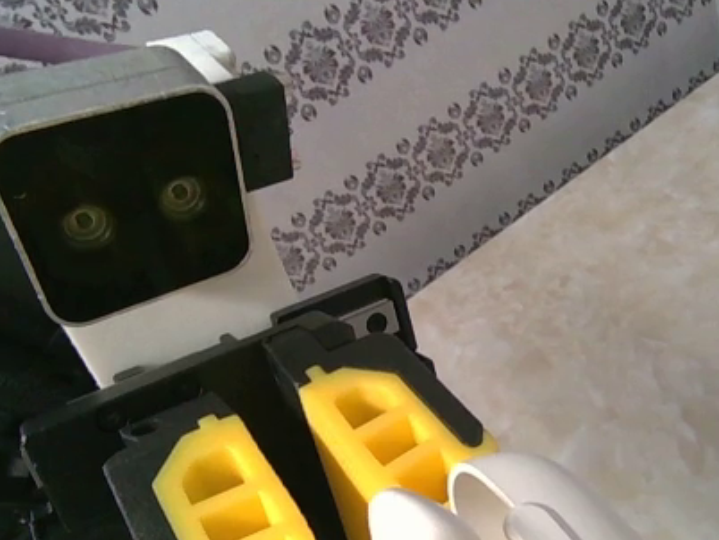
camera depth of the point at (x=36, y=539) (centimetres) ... 15.4
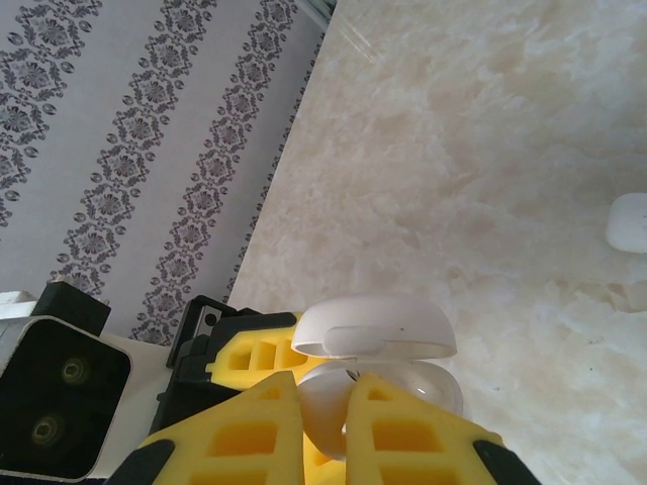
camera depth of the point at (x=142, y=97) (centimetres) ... 58.1
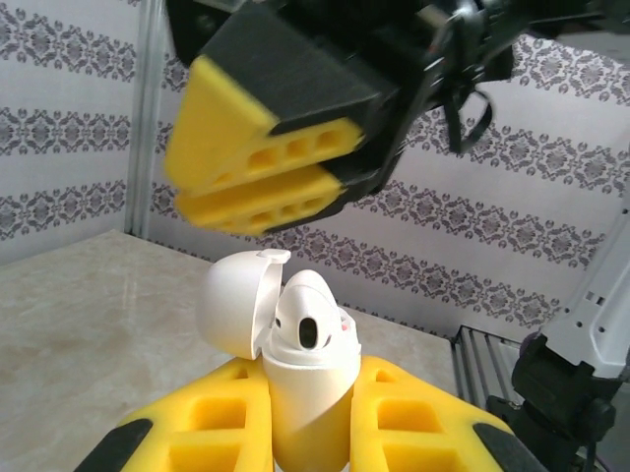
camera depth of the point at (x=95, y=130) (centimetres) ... 71.6
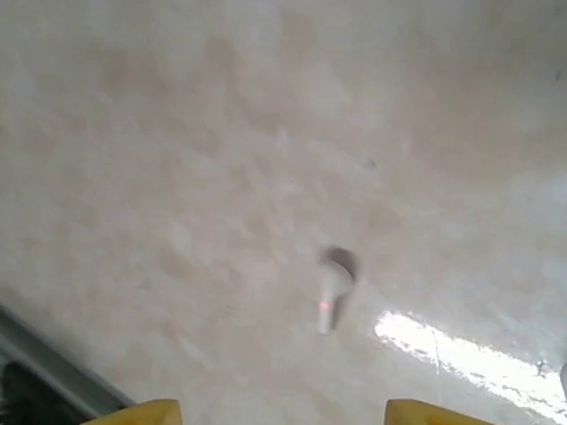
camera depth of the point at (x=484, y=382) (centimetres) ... 19.6
